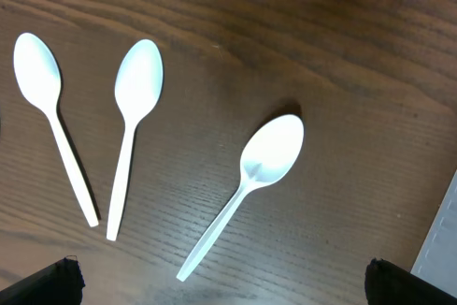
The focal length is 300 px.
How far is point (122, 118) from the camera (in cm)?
24.9
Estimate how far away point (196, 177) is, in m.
0.250
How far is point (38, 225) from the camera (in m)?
0.273
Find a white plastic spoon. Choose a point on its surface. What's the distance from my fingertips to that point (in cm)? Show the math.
Where the fingertips would meet: pixel (217, 276), depth ≈ 9.5 cm
White plastic spoon: pixel (272, 149), depth ≈ 22.8 cm
Ahead = object depth - fingertip depth = 22.8 - 9.5 = 13.3 cm
Right of the fingertips ≈ 4.0 cm
Down from the fingertips ≈ -4.9 cm
Distance = sqrt(ahead^2 + right^2 + down^2) = sqrt(13.3^2 + 4.0^2 + (-4.9)^2) = 14.7 cm
